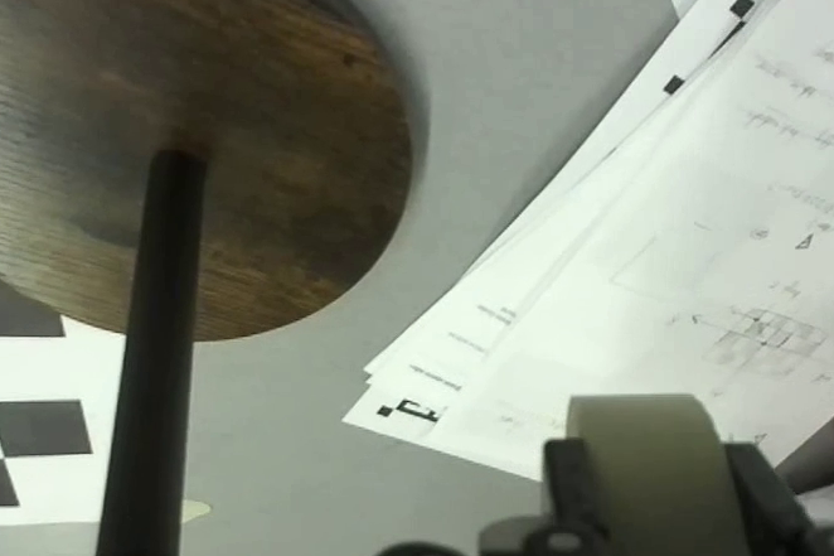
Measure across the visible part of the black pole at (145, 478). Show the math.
True size ≈ 1.8 cm
Edge pixels: (108, 473), (182, 483)
Size in the image = sqrt((182 - 108)^2 + (483 - 473)^2) = 75 px
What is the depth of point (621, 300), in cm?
42.1
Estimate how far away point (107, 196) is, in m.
0.329
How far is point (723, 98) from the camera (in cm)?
34.7
